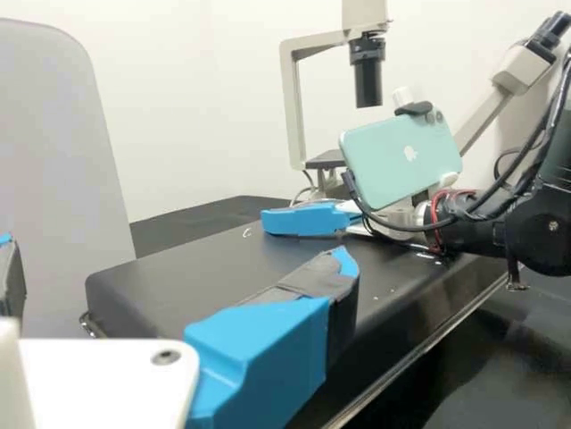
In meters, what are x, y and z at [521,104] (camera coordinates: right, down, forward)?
(0.430, -0.202, 0.734)

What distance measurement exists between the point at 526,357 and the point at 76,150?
43.7cm

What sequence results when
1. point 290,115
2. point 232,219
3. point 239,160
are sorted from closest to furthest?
1. point 290,115
2. point 232,219
3. point 239,160

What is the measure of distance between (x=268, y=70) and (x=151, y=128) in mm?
373

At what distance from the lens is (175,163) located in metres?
1.19

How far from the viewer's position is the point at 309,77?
1049mm

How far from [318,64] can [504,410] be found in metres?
0.91

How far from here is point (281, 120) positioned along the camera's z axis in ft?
3.81

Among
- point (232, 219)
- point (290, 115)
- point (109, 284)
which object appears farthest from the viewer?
point (232, 219)

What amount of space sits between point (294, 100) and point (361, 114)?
1.138ft

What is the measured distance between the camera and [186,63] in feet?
3.93

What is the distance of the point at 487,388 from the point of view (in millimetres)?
295

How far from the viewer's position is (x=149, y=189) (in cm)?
114.0

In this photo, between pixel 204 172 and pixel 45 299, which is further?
pixel 204 172

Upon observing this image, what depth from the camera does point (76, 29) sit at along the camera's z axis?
98.1cm

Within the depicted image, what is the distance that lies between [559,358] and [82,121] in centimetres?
46.8

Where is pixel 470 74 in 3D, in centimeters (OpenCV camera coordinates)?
(37.3, -28.2, 80.8)

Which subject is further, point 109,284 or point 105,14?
point 105,14

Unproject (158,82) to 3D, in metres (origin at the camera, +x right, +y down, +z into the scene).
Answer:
(-0.355, -0.376, 1.139)

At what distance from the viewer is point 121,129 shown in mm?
1072

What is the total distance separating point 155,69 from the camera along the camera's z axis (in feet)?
3.71

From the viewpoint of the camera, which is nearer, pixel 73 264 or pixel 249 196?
pixel 73 264

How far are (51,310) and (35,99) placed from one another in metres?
0.19
